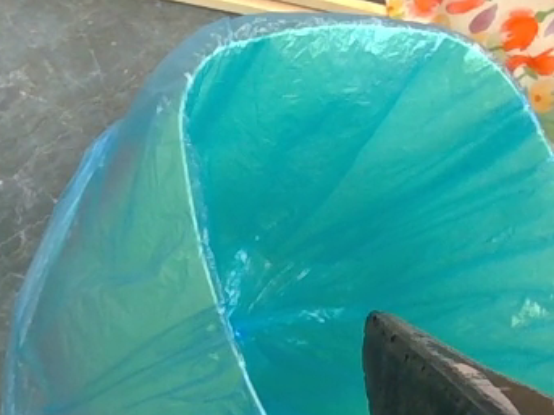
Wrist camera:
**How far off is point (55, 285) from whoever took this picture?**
Approximately 302 millimetres

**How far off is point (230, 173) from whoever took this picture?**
Approximately 406 millimetres

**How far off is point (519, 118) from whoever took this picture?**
Approximately 379 millimetres

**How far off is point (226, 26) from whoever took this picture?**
Approximately 297 millimetres

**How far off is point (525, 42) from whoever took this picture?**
Approximately 614 millimetres

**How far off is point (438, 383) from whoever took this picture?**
Approximately 111 millimetres

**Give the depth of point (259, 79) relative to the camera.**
Approximately 326 millimetres

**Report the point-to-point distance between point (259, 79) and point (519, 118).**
Approximately 141 millimetres

